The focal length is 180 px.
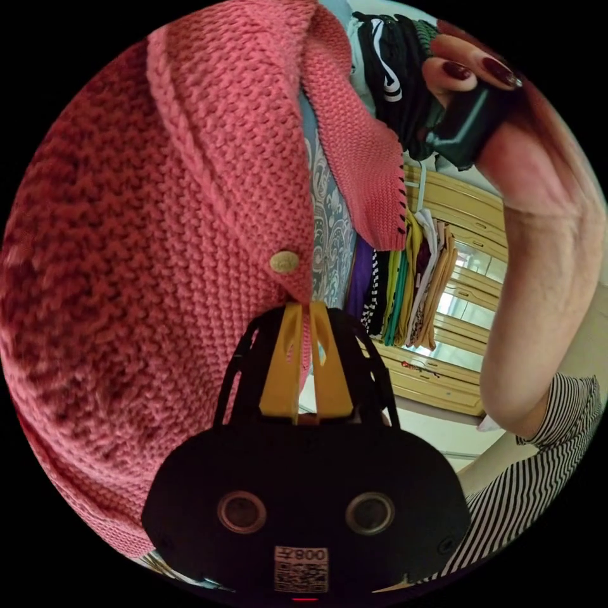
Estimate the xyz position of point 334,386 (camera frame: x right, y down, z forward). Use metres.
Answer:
(0.011, 0.032, 0.071)

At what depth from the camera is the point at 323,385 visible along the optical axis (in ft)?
0.236

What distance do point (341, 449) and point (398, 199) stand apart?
30.6 cm

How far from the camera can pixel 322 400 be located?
0.217 ft

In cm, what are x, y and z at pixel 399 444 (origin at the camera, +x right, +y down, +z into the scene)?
(3.1, 4.5, 4.5)

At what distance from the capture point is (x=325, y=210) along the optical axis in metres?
0.184

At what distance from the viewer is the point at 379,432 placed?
0.161 feet

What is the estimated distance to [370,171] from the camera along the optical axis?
0.180 metres

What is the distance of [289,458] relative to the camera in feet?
0.140

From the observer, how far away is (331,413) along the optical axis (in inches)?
2.44

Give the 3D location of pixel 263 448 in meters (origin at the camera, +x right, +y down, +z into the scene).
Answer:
(-0.014, 0.044, 0.045)

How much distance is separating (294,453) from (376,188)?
29.5 cm

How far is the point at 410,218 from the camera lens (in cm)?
34.8

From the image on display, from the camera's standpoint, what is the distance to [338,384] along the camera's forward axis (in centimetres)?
7.2
